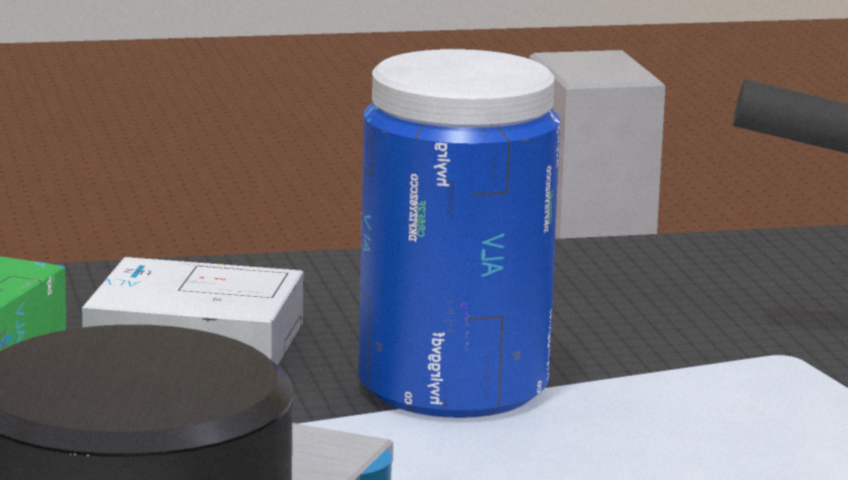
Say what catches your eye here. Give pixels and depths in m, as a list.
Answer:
- box (203,300): 1.191 m

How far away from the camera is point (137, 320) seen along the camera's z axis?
46.38 inches

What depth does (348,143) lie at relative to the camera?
4801 millimetres

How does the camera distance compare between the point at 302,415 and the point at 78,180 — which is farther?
the point at 78,180

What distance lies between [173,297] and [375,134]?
5.55 inches

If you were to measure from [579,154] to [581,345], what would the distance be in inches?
58.69

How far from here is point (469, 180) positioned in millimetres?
1097

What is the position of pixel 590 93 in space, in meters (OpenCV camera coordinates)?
(0.168, -0.148, 2.691)

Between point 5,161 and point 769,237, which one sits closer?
point 769,237

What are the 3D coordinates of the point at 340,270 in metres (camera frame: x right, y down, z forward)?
(-0.041, 0.015, 1.320)

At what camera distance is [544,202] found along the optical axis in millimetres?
1121

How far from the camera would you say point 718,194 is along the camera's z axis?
4563 mm

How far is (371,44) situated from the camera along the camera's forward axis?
5.510 metres

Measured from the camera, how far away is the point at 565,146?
8.868 ft

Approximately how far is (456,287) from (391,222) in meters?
0.039

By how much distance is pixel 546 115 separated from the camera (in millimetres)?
1120

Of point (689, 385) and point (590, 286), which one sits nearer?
point (689, 385)

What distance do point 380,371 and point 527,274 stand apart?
0.077m
